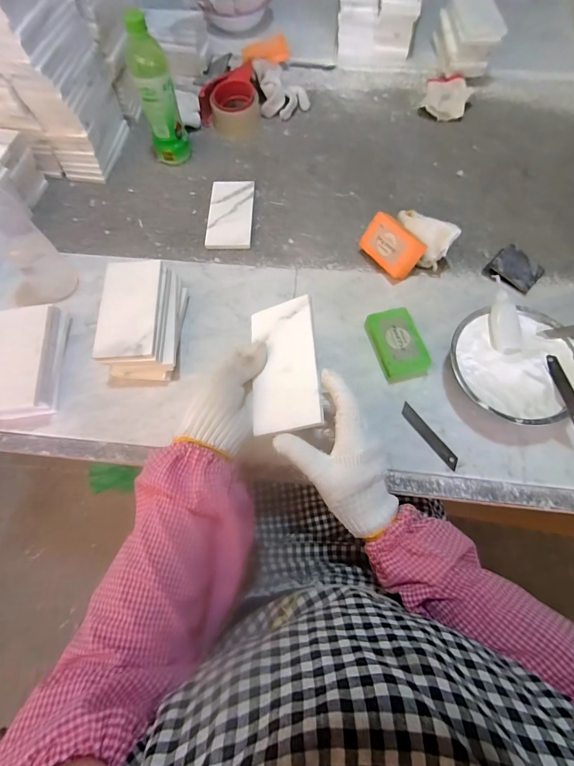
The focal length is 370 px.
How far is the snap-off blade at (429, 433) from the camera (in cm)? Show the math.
Opposite edges: (403, 407), (456, 466)
True span ≈ 10.3 cm
Apparent span = √((456 − 403)² + (466 − 407)²) = 79 px
Distance from the camera = focal length × true span ÷ apparent span = 370 × 10.3 ÷ 79 = 48.2 cm
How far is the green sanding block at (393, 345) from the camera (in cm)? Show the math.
Opposite edges: (384, 311), (412, 379)
True span ≈ 10.4 cm
Apparent span = √((412 − 384)² + (379 − 311)²) = 74 px
Distance from the camera = focal length × true span ÷ apparent span = 370 × 10.4 ÷ 74 = 52.0 cm
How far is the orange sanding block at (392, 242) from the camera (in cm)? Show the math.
Opposite edges: (367, 226), (414, 267)
True span ≈ 9.5 cm
Apparent span = √((414 − 367)² + (267 − 226)²) = 62 px
Distance from the camera = focal length × true span ÷ apparent span = 370 × 9.5 ÷ 62 = 56.7 cm
